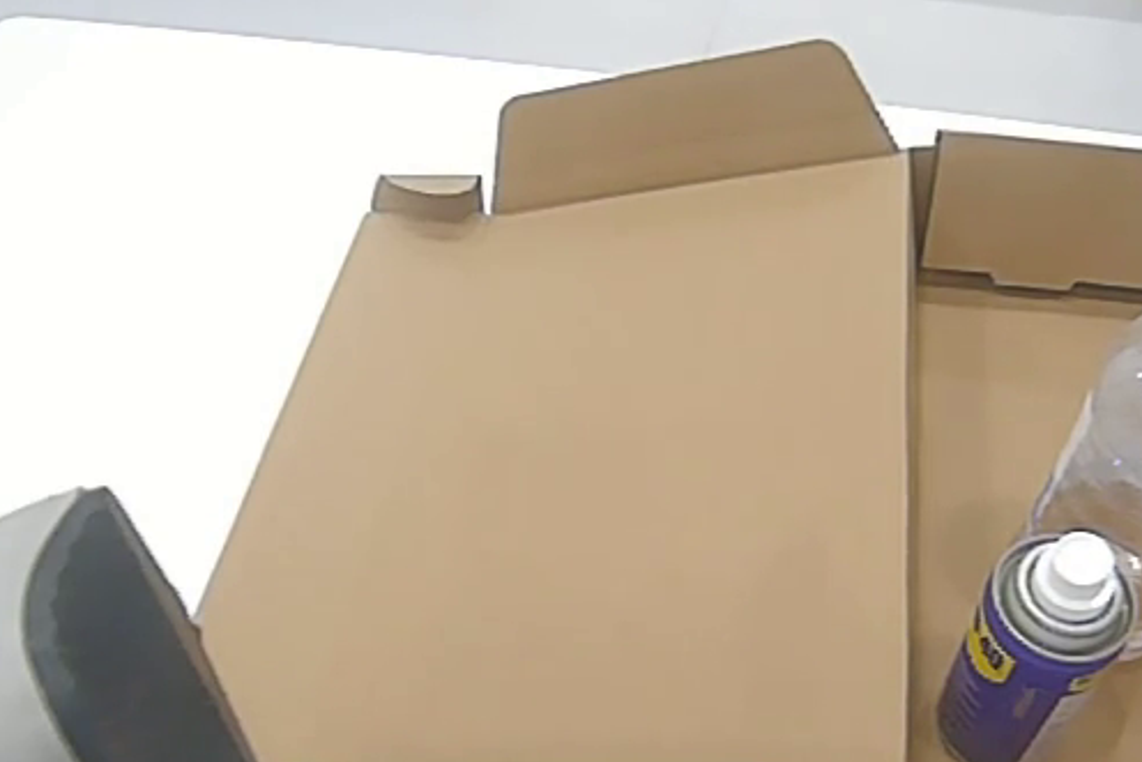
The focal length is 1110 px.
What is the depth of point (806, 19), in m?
2.120
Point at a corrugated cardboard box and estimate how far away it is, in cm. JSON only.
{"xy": [643, 479], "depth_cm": 42.2}
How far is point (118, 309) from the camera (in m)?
0.527
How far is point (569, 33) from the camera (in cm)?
208.9
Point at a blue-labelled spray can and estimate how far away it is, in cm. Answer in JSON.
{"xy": [1053, 613], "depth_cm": 31.9}
